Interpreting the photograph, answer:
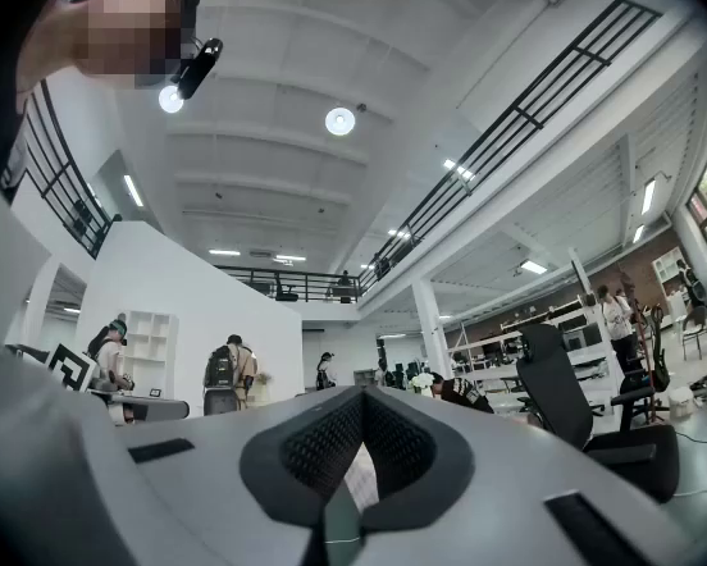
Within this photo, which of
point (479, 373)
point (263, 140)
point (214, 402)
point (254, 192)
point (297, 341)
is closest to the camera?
point (214, 402)

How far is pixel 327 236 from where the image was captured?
765.2 cm

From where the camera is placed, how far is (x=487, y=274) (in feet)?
12.181

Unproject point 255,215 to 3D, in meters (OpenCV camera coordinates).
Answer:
(-3.396, -2.331, 6.202)

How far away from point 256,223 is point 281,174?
2.226m

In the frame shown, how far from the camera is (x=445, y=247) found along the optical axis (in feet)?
8.325

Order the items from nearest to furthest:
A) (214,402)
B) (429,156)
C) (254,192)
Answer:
1. (214,402)
2. (429,156)
3. (254,192)

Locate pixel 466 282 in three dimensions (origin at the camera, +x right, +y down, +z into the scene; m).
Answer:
(2.621, -0.031, 4.057)

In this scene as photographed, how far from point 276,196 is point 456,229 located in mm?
5486

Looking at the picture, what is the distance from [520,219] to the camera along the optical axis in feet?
6.899

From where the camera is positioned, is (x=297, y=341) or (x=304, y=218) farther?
(x=304, y=218)

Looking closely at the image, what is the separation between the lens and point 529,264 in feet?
8.669

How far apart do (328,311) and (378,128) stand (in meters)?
4.876

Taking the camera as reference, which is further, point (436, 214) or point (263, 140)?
point (263, 140)

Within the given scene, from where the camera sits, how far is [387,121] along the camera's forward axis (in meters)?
3.971

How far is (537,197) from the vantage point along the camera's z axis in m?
1.420

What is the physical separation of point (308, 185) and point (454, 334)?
710.4cm

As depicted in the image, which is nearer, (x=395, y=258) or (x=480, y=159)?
(x=480, y=159)

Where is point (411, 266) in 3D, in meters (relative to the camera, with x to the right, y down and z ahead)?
(0.999, -0.281, 3.226)

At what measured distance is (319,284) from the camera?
18.683 ft

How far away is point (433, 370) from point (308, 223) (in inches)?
247.24

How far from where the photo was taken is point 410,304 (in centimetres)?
506.5

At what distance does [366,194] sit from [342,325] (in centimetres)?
407.2
